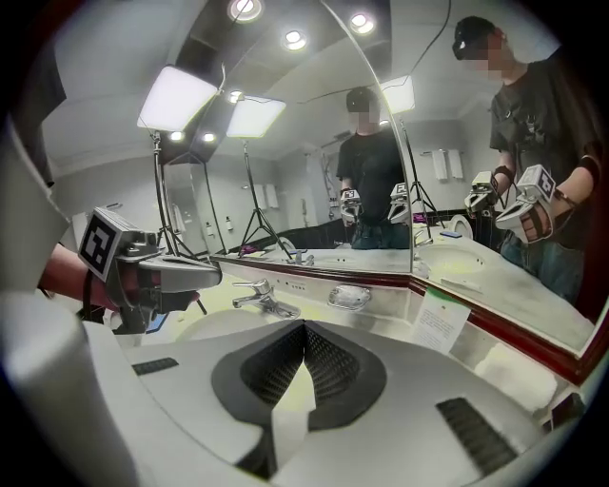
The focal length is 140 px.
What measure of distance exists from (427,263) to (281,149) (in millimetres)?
2391

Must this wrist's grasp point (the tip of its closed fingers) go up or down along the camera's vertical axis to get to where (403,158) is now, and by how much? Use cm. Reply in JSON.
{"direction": "up", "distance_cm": 22.9}

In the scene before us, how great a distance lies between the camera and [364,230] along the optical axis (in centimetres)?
90.9

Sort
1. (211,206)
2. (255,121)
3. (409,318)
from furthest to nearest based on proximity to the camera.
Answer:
(211,206)
(255,121)
(409,318)

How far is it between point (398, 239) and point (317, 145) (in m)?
1.878

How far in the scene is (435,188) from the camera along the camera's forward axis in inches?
55.53

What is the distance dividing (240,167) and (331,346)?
7.039ft

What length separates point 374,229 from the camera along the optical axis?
34.02 inches

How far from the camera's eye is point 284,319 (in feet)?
1.409

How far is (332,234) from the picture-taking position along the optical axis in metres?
2.511

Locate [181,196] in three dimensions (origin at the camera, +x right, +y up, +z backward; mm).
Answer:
(-1569, 615, -1377)

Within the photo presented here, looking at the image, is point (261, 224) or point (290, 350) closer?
point (290, 350)

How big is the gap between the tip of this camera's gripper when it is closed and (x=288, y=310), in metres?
0.407

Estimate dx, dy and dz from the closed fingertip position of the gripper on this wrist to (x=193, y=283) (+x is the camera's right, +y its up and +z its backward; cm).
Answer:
(-13.2, 0.7, -3.7)

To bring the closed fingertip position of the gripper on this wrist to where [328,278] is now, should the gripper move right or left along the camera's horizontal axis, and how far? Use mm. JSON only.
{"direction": "right", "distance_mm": 70}

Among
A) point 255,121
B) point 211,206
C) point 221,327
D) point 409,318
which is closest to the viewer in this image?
point 409,318

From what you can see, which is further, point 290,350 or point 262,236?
point 262,236

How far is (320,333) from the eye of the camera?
84 millimetres

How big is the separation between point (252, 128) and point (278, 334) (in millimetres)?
1214

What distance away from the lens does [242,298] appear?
435 mm

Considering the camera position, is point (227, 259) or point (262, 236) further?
point (262, 236)

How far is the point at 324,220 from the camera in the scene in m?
2.318

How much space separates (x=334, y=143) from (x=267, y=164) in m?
1.121

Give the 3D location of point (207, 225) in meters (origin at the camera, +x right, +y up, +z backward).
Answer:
(-1.153, 0.232, -1.447)

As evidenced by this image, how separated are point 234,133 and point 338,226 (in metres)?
2.215

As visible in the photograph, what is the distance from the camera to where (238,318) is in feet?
1.544

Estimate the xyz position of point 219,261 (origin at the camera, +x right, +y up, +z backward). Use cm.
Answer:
(-69.6, -12.0, -101.6)
